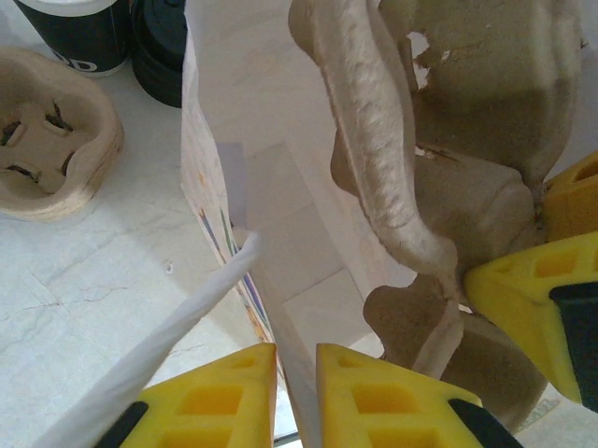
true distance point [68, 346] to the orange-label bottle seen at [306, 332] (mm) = not in the image
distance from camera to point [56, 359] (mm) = 284
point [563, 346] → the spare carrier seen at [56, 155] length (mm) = 326
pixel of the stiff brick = no stiff brick in this image
